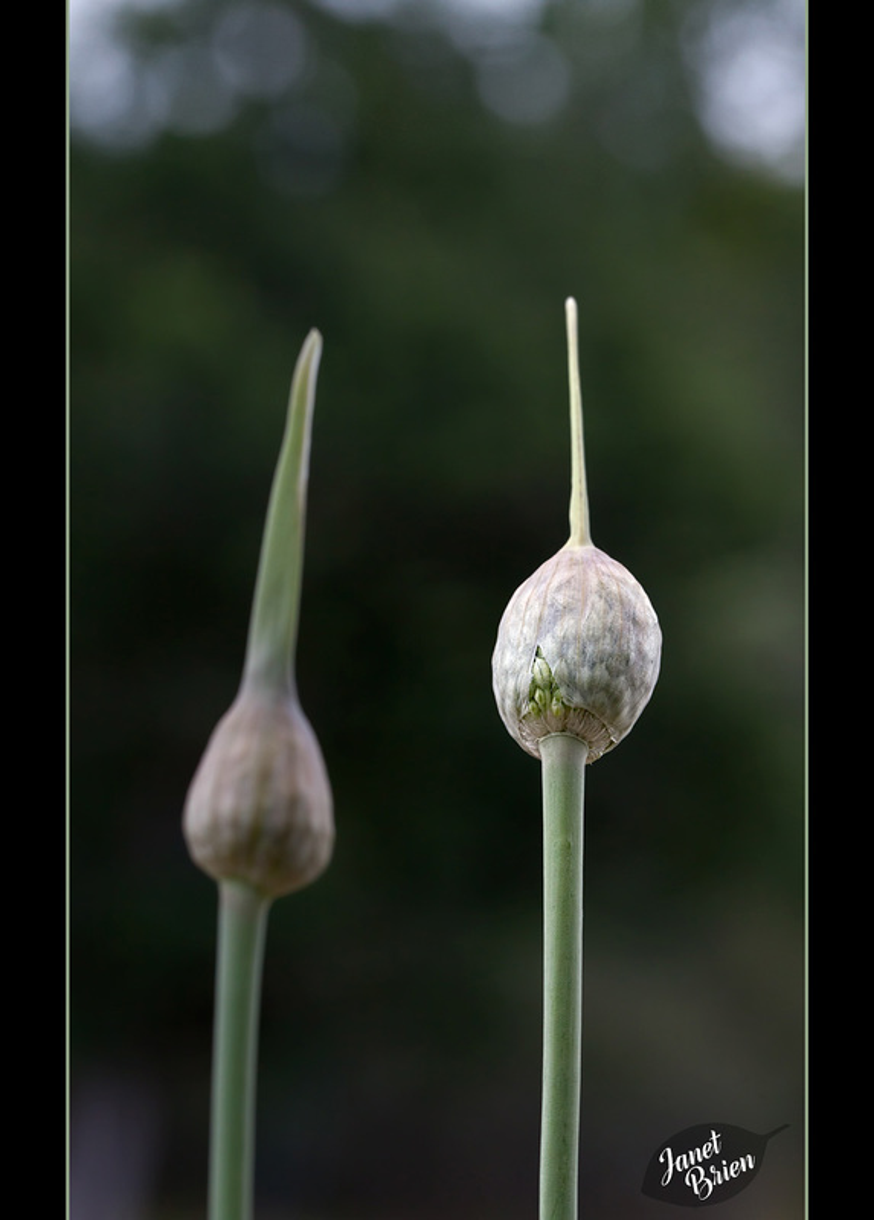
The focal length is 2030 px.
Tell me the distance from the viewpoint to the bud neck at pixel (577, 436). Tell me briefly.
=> Roughly 14.0 inches.
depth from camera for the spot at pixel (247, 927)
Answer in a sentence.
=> I'd say 12.2 inches.
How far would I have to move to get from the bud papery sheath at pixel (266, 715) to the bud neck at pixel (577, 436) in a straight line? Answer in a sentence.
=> That's roughly 3.2 inches.
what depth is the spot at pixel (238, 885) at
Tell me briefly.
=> Depth: 12.3 inches.
